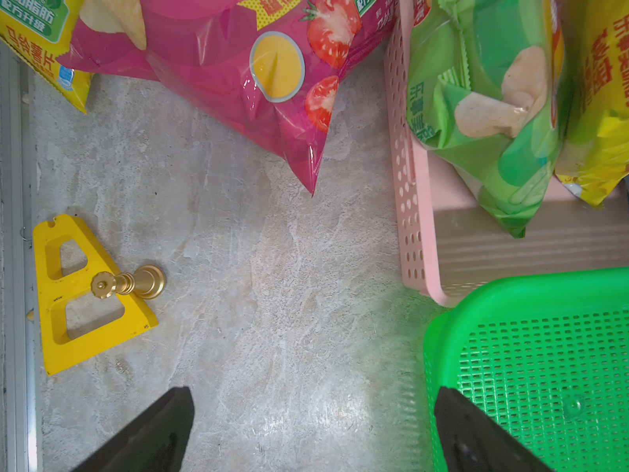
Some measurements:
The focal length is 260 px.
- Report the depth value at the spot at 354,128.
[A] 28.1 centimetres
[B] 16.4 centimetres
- [A]
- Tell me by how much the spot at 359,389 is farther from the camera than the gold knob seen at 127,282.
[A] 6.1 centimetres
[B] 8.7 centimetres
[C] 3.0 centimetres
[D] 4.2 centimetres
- [D]
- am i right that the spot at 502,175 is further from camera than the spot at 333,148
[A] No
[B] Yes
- [A]
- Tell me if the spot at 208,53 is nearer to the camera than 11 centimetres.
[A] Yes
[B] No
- [B]
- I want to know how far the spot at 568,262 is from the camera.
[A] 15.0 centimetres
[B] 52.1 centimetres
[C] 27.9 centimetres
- [C]
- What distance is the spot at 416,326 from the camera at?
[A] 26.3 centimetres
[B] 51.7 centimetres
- [A]
